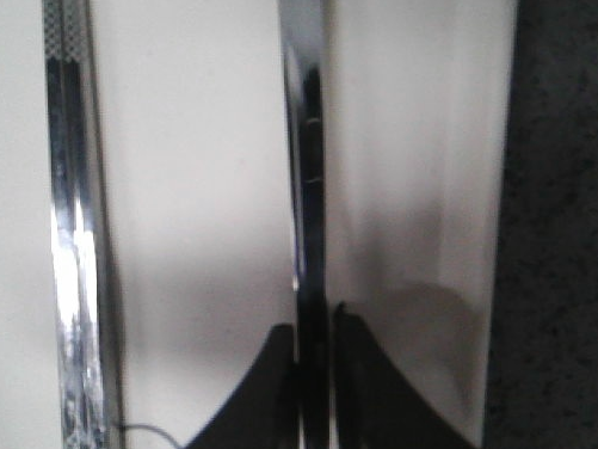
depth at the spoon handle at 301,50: 5 inches
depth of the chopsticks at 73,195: 5 inches
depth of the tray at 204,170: 5 inches
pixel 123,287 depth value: 5 inches
